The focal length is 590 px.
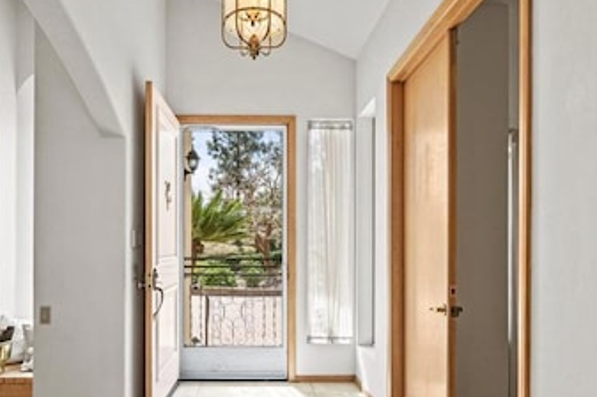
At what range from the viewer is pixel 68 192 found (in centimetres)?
355

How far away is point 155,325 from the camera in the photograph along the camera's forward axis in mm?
3819

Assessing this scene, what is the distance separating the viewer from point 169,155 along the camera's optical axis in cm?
444

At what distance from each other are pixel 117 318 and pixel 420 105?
2192 mm

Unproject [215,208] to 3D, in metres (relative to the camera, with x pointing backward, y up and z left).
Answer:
(-6.95, -0.13, 0.99)

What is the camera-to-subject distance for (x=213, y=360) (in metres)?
5.52

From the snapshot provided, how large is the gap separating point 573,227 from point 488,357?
2.72 m

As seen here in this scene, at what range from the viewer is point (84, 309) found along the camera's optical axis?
3483 mm

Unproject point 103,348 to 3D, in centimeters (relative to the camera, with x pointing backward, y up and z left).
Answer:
(-347, -91, 119)

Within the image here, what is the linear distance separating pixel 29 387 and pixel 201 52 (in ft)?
10.4

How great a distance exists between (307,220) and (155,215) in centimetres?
163

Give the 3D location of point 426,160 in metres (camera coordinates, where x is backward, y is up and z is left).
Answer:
(-3.38, 0.20, -0.70)

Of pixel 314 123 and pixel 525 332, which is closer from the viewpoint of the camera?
pixel 525 332

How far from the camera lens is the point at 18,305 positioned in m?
5.48

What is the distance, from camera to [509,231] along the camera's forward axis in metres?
4.14

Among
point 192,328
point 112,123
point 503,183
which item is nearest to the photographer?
point 112,123

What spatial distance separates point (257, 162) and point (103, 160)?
4.69m

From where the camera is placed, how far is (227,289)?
25.2 feet

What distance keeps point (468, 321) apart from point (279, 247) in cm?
391

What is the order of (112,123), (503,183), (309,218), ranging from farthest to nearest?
(309,218) > (503,183) > (112,123)

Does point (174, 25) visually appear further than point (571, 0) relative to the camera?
Yes

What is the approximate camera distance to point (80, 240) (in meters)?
3.52
